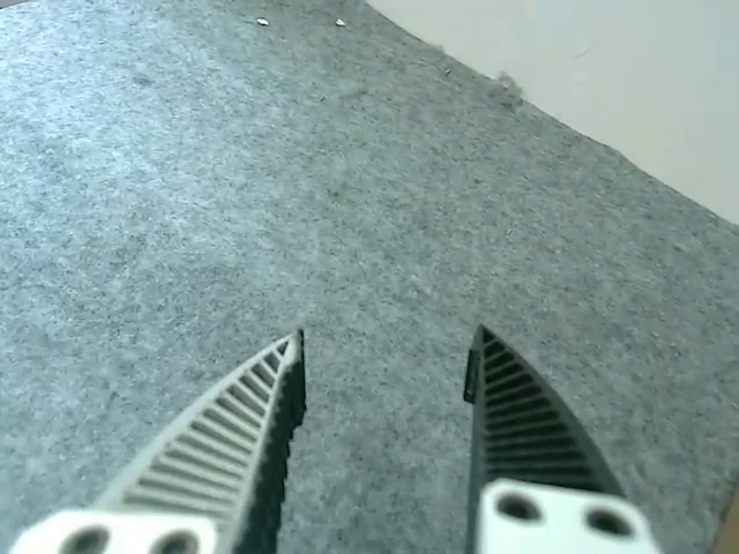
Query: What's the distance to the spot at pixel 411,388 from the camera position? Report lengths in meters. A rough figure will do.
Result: about 0.25 meters
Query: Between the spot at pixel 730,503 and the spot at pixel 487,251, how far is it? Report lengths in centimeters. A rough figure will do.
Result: about 18 centimeters
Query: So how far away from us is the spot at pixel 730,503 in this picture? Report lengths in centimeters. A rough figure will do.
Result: about 25 centimeters
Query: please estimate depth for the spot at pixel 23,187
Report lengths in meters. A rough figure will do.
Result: about 0.28 meters
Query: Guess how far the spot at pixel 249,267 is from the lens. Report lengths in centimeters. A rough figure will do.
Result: about 28 centimeters
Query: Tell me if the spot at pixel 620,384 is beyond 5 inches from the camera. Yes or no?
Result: yes
